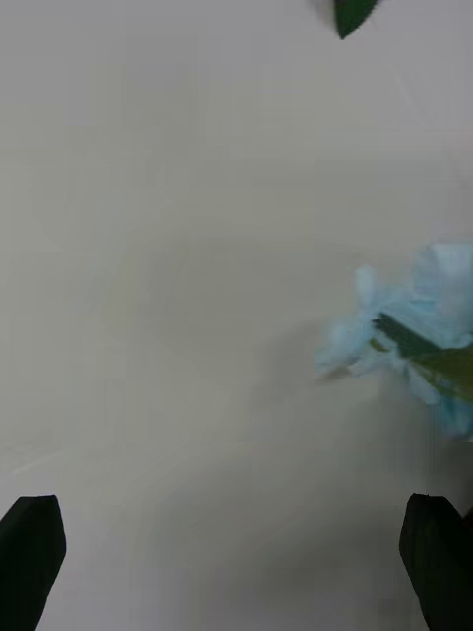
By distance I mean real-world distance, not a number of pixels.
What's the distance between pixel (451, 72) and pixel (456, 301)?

0.145 metres.

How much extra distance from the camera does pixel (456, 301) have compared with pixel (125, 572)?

0.036 metres.

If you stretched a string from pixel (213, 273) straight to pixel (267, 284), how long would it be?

0.030 metres.

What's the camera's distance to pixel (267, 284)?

0.209 metres.

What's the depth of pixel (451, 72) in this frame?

0.238 metres.

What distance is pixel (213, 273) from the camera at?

0.206 metres.

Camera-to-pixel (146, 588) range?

0.184 metres.

